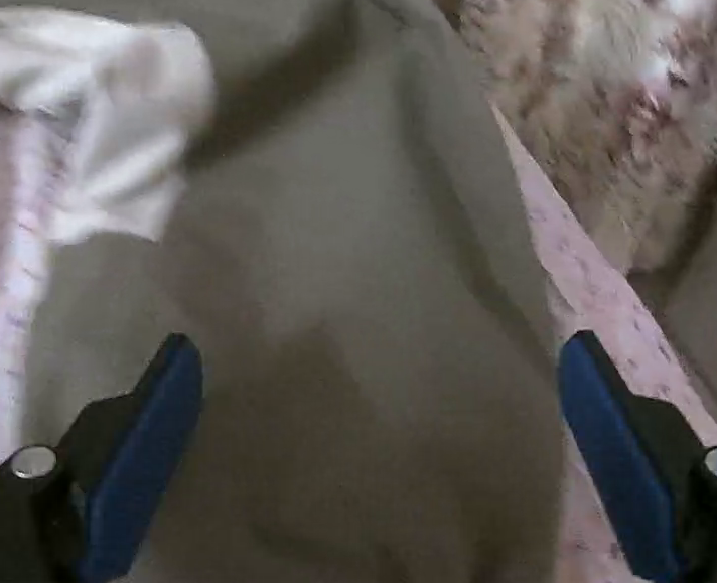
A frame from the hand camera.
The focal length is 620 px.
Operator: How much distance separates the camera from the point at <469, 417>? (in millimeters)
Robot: 161 mm
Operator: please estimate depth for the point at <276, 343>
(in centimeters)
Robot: 17.1 cm
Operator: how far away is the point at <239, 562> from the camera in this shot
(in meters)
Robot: 0.139 m
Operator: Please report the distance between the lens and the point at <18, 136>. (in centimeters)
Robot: 24.8 cm
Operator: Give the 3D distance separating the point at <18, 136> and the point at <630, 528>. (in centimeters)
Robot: 27.8 cm
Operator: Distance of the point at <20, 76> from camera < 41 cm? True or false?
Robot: true
